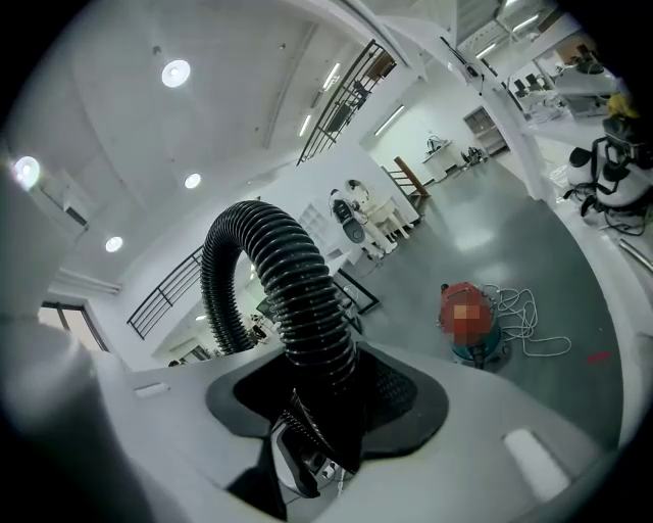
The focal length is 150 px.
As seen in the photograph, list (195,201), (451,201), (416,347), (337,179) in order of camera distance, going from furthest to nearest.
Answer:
(195,201)
(337,179)
(451,201)
(416,347)

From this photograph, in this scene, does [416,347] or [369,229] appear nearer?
[416,347]

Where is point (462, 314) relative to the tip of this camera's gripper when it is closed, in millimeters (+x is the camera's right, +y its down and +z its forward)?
(644, 167, 460)

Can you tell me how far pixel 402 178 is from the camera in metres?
3.646

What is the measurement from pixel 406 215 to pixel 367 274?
1.432 m

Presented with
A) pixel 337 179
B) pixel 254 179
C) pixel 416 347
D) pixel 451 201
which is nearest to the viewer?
pixel 416 347

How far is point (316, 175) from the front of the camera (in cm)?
334.1

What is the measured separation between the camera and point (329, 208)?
12.169 ft

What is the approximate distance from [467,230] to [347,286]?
2237 millimetres

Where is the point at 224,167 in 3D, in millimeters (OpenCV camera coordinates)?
(-4066, -4028, 4952)

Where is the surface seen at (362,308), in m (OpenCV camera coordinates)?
(0.489, 0.560, 1.991)

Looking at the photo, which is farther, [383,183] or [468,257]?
[383,183]

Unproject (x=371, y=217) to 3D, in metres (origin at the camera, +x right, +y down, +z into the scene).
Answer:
(0.864, -0.936, 2.770)

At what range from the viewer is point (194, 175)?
3.424 meters

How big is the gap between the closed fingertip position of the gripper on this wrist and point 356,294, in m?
2.510

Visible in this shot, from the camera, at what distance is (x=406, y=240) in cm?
263.6

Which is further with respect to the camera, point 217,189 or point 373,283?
point 217,189

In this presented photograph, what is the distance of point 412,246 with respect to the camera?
2306 mm

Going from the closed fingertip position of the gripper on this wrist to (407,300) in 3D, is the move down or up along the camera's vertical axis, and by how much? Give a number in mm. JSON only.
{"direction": "down", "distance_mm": 314}

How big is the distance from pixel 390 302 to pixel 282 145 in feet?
29.190

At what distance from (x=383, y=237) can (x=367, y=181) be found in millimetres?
1197

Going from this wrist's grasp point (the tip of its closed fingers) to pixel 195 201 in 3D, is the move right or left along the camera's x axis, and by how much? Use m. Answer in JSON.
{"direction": "left", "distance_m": 4.671}

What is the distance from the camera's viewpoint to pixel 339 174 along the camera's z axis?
3046mm

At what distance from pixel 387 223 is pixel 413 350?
8.401ft

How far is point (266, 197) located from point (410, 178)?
452.9 centimetres

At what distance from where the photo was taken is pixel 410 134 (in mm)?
3494

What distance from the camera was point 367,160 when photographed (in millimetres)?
2612
